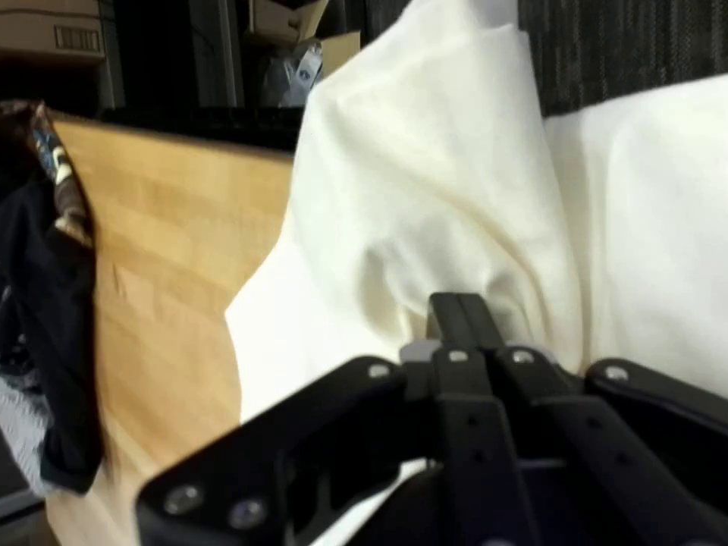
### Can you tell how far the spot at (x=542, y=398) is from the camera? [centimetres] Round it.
Approximately 11 cm.

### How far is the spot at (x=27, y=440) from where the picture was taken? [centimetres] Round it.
Approximately 61 cm.

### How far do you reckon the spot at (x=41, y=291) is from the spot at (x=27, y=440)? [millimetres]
Approximately 230 mm.

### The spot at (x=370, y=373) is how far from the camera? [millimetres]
Approximately 116 mm.

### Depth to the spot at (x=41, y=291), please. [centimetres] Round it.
Approximately 49 cm.

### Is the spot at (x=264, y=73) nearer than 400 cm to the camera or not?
Yes.

